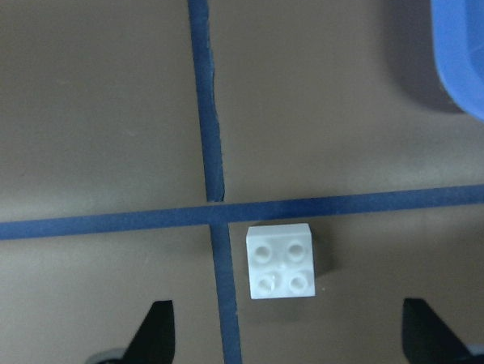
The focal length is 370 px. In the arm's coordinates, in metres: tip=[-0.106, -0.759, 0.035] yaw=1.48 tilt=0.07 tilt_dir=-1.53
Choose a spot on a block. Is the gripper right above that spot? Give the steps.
Block: at (279, 250)
Going straight down, the gripper lands at: (289, 283)
Error right in the image: about -0.005 m
Error up in the image: about 0.017 m
Image right, in the arm's axes = (cos(yaw), sin(yaw)) = (cos(1.48), sin(1.48)) = (0.091, 0.996)
Image up, in the arm's axes = (-sin(yaw), cos(yaw)) = (-0.996, 0.091)
Move = error right * image right + error up * image up = -0.005 * (0.091, 0.996) + 0.017 * (-0.996, 0.091) = (-0.017, -0.003) m
New position = tip + move = (-0.106, -0.759) + (-0.017, -0.003) = (-0.123, -0.762) m
Distance to move = sqrt((-0.017)^2 + (-0.003)^2) = 0.017 m
Lined up (within 0.02 m)? 0.017 < 0.02, so yes
